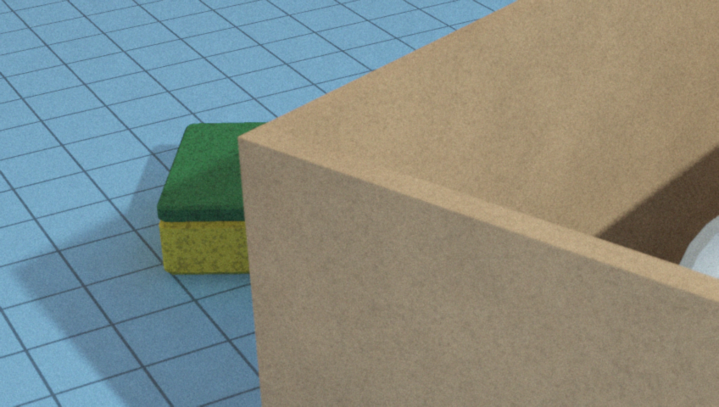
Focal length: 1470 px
- Guess how far pixel column 209, row 124 is from the lens. Measure in centimetres.
- 54.2 cm
- Under 30 cm from the camera, pixel column 91, row 114? (Y/N)
- N
- which is nearer, pixel column 475, row 209 or pixel column 337, row 36
- pixel column 475, row 209
- Estimate depth: pixel column 390, row 314. Measure in centimetres.
- 29.6 cm
- Can you measure pixel column 91, row 114 to pixel column 337, row 36, in centimetres?
- 13.1 cm
- Please report the distance between the lens and pixel column 578, row 215. Measure in centimetres.
- 41.4 cm
- depth from camera for pixel column 305, row 198
Measure in centimetres.
- 29.9 cm
